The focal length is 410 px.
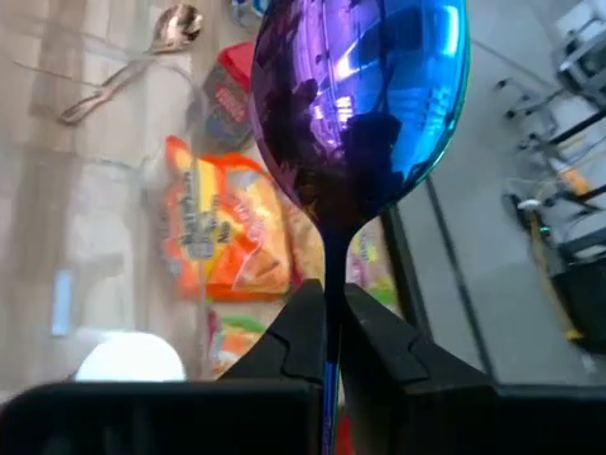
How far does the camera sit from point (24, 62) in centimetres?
32.9

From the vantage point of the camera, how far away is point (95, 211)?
1.010 ft

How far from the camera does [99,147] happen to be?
33.3cm

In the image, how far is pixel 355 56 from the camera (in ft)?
0.260

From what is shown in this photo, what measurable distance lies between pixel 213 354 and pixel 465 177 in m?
2.565

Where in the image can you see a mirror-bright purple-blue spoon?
[357, 103]

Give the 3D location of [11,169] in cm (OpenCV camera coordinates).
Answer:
(-20.8, -4.1, 28.7)

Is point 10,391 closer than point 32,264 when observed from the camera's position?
Yes

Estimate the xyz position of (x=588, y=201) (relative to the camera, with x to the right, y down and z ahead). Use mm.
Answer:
(2097, -190, 3041)

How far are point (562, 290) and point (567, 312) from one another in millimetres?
138

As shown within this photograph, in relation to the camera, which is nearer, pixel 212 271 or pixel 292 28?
pixel 292 28

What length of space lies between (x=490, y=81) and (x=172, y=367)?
397.0 cm

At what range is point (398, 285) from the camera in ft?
1.486

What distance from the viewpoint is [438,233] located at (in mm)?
2136

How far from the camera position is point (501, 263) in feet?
7.685

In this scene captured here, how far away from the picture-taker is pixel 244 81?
0.348 m

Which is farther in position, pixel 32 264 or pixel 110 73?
pixel 110 73

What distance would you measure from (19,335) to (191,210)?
136 millimetres
